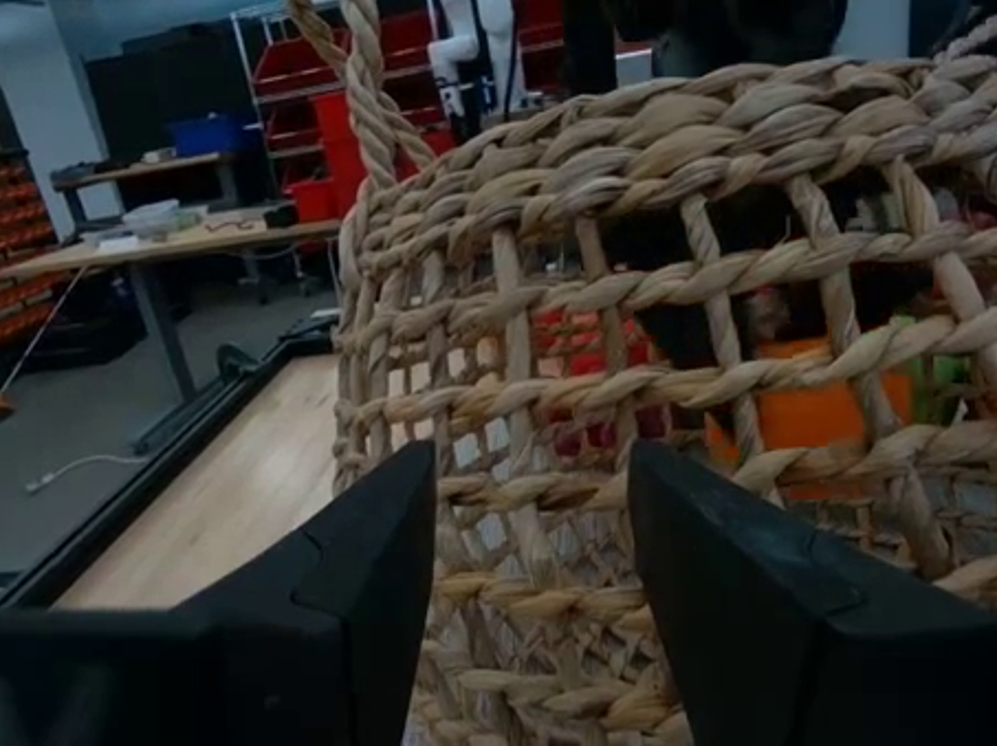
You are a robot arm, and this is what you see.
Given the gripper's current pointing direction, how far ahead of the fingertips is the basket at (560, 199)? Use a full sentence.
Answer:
Along the tool axis, the basket at (560, 199) sits beyond the tool tip by 0.064 metres.
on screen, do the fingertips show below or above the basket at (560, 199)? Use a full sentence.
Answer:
The fingertips appear below the basket at (560, 199) in the frame.
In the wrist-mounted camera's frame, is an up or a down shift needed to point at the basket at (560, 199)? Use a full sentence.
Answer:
For the fingers to point right at the basket at (560, 199), the wrist-cam view says move up.
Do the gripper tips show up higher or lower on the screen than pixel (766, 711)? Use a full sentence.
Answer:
The gripper tips are higher in the photo.
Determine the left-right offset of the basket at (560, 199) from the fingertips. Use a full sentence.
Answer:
Lining my fingers up with the basket at (560, 199) takes a sideways move of 0.007 metres to the right.
